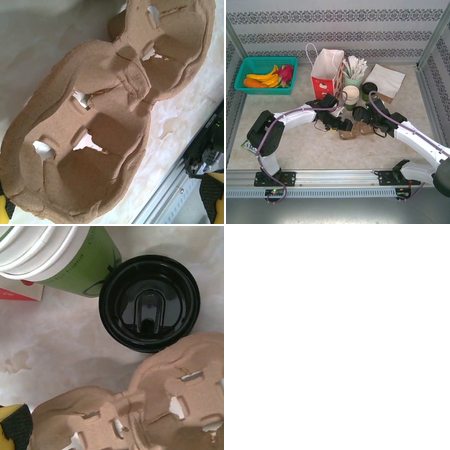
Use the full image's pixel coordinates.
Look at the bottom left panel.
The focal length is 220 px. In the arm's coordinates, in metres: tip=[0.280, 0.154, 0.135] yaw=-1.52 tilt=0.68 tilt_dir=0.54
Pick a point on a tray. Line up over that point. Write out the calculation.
Tray: pixel (181, 403)
Spot straight below the gripper: (181, 387)
Error right in the picture ≈ -0.002 m
Error up in the picture ≈ -0.015 m
Picture right, in the arm's axes = (cos(yaw), sin(yaw)) = (cos(-1.52), sin(-1.52)) = (0.051, -0.999)
Picture up, in the arm's axes = (-sin(yaw), cos(yaw)) = (0.999, 0.051)
Move = error right × picture right + error up × picture up = -0.002 × (0.051, -0.999) + (-0.015) × (0.999, 0.051) = (-0.015, 0.001) m
Goal = tip + move = (0.280, 0.154) + (-0.015, 0.001) = (0.265, 0.155) m
Length of the move = √((-0.015)² + 0.001²) = 0.015 m
Lined up before moving (within 0.02 m)? 0.015 < 0.02, so yes
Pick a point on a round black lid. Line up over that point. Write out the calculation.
Round black lid: pixel (149, 302)
Spot straight below the gripper: (181, 387)
Error right in the picture ≈ -0.024 m
Error up in the picture ≈ 0.077 m
Picture right, in the arm's axes = (cos(yaw), sin(yaw)) = (cos(-1.52), sin(-1.52)) = (0.051, -0.999)
Picture up, in the arm's axes = (-sin(yaw), cos(yaw)) = (0.999, 0.051)
Move = error right × picture right + error up × picture up = -0.024 × (0.051, -0.999) + 0.077 × (0.999, 0.051) = (0.076, 0.028) m
Goal = tip + move = (0.280, 0.154) + (0.076, 0.028) = (0.356, 0.182) m
Length of the move = √(0.076² + 0.028²) = 0.081 m
Lined up before moving (within 0.02 m)? 0.081 ≥ 0.02, so no
